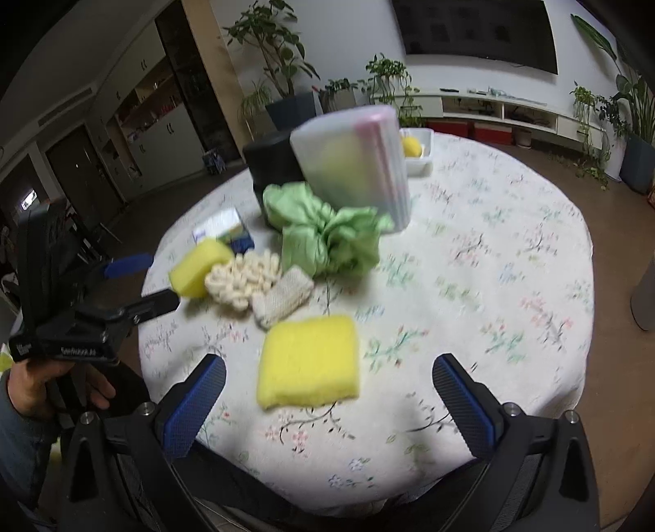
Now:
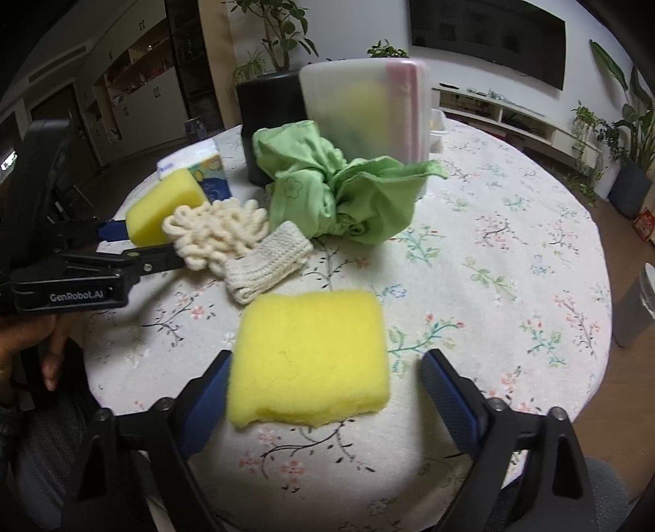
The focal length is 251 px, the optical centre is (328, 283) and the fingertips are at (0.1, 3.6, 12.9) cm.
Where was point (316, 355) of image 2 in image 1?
[311, 360]
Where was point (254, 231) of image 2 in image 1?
[275, 272]
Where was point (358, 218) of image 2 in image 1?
[344, 259]
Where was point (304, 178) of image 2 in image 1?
[301, 234]
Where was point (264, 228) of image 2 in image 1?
[280, 270]
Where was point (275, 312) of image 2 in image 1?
[286, 333]
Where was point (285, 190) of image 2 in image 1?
[290, 242]
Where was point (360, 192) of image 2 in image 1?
[342, 239]
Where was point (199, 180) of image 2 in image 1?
[228, 241]
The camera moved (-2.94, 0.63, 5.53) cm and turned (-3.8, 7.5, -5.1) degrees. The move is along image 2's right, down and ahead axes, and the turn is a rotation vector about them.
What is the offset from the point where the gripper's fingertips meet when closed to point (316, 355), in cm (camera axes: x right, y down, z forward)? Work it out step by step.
Match in image 1: (311, 360)
Lens distortion: small
Corrected for the turn = (311, 360) rotated by (3.8, -7.5, 5.1) degrees = (272, 340)
Shift in x = 272 - 316 = -44 px
Pixels from centre = 272 - 328 = -56 px
Depth = (focal length * move right - pixels from centre * move ahead) / shift = (251 * (-2.94) - (-56) * 5.53) / (-44) = (-737.94 - (-309.68)) / (-44) = -428.26 / (-44) = 9.7 cm
Right of the camera = (x - centre x) * depth / focal length = (316 - 328) * 9.7 / 251 = -0.5 cm
Down from the camera = (y - centre y) * depth / focal length = (355 - 283) * 9.7 / 251 = 2.8 cm
Offset = (right, down, depth) - fingertips = (-0.5, 2.8, 9.7) - (0.1, 3.6, 12.9) = (-0.6, -0.8, -3.2) cm
If I closed now, would that point be between the fingertips? maybe
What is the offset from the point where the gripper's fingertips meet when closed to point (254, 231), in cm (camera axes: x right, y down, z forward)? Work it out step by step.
Match in image 1: (275, 272)
Lens distortion: too large to triangulate
Depth by eye ~ 15.2 cm
Right of the camera ~ -4.7 cm
Down from the camera ~ -3.3 cm
Offset = (right, down, depth) - fingertips = (-4.7, -3.3, 15.2) - (0.1, 3.6, 12.9) = (-4.8, -6.9, 2.3) cm
If I closed now, would that point be between the fingertips? no
